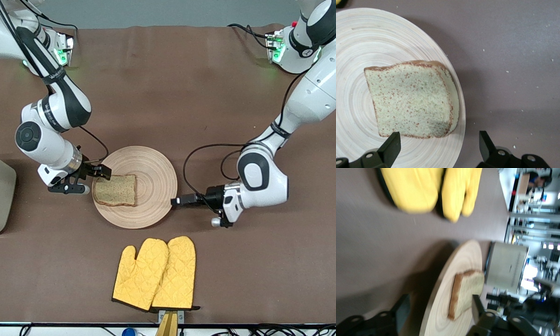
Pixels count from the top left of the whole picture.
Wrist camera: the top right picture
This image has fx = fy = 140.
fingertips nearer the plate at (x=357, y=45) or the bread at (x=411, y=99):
The bread
